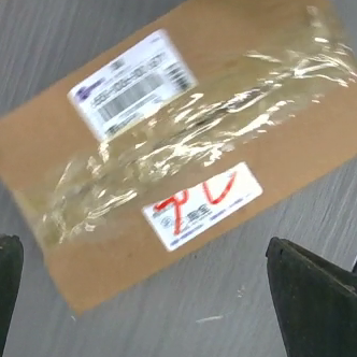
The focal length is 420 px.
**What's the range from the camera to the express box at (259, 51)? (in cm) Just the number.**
27.7

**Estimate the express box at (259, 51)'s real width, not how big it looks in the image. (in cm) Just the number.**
14.6

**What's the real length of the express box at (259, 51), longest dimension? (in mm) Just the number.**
245

